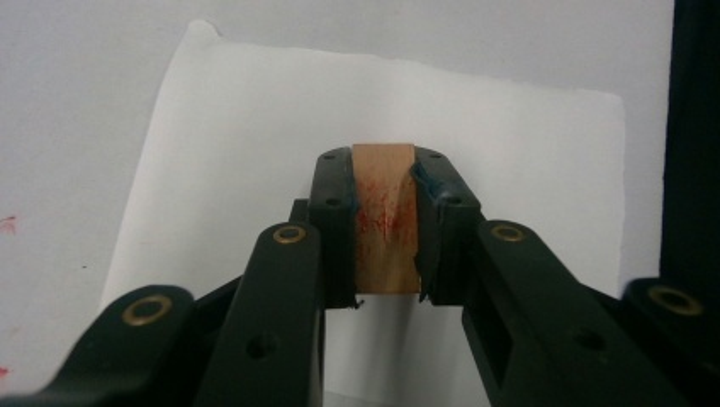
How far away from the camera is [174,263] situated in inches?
4.32

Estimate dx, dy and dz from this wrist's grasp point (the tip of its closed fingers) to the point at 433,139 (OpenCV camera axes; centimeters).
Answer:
(1.8, -1.5, 0.4)

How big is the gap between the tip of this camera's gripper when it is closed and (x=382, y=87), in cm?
3.2

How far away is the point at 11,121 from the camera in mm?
120

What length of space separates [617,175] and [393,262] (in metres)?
0.07

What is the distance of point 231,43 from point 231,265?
0.07m

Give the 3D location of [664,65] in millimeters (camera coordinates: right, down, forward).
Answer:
(96, -44, 115)

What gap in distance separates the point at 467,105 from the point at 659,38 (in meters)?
0.07

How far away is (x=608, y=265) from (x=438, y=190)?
61mm

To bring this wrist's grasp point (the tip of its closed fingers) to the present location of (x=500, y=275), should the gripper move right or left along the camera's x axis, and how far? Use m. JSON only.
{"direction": "right", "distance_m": 0.021}

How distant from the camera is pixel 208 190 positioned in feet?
0.37

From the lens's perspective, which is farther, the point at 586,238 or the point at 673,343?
the point at 586,238

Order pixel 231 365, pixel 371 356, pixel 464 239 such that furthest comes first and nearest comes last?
1. pixel 371 356
2. pixel 464 239
3. pixel 231 365

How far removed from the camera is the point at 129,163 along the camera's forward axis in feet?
0.38

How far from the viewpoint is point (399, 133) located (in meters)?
0.11

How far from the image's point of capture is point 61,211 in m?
0.12

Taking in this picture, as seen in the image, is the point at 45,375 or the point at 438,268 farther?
the point at 45,375

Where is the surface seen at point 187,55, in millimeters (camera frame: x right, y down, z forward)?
(-56, -49, 120)

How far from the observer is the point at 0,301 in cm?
11.1

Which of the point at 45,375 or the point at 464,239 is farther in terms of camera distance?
the point at 45,375

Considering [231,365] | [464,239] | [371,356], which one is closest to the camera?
[231,365]

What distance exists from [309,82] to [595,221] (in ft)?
0.31

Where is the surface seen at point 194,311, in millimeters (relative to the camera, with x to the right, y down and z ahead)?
(-28, 18, 63)

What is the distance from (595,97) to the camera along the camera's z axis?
0.373 feet

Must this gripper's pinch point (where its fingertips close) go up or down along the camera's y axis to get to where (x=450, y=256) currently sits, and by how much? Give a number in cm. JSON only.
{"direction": "down", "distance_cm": 1.7}

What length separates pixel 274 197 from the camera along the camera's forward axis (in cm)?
11.1

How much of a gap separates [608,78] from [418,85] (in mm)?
60
